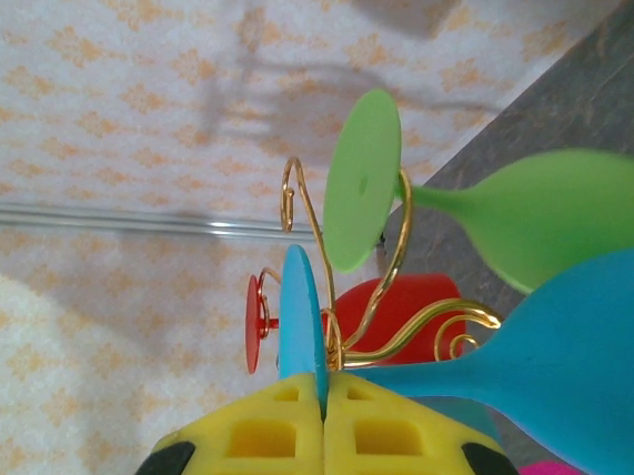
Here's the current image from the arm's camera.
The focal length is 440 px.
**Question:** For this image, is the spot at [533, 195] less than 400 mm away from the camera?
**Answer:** Yes

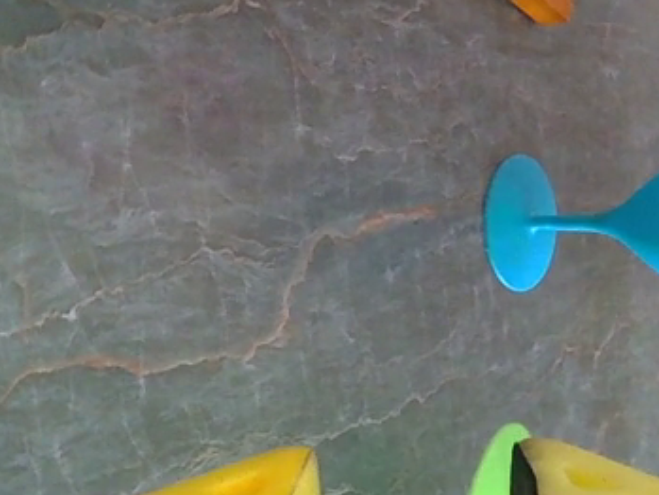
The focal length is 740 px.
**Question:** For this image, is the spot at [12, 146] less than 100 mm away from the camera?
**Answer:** No

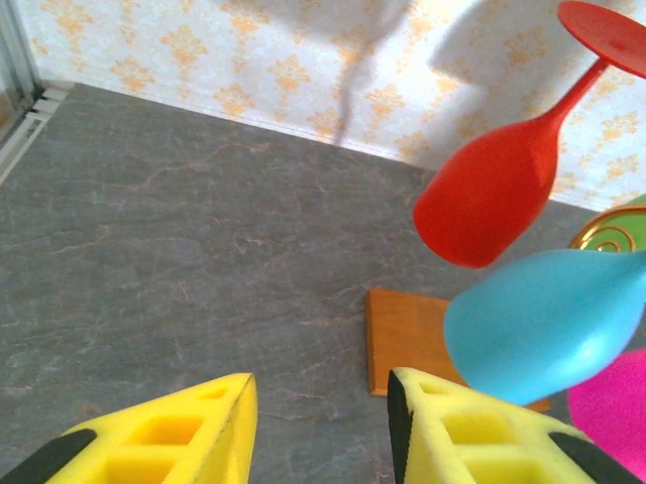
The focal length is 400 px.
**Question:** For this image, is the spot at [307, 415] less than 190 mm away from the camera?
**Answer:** No

